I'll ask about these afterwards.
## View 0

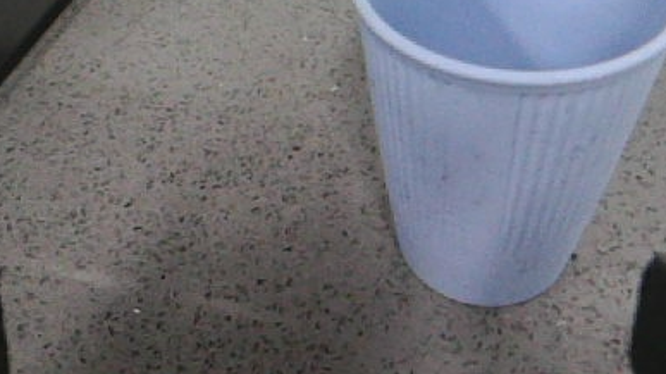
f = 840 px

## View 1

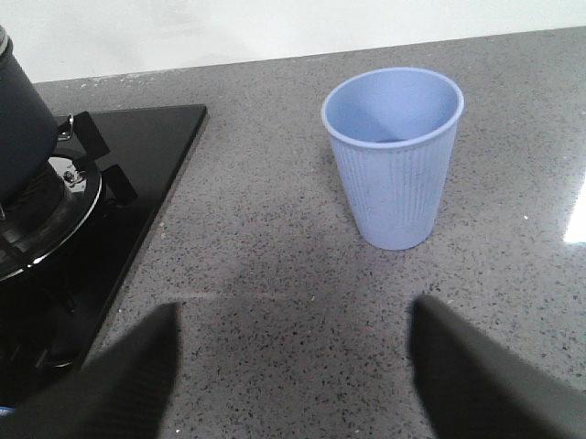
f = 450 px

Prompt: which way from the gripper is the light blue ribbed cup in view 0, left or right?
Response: right

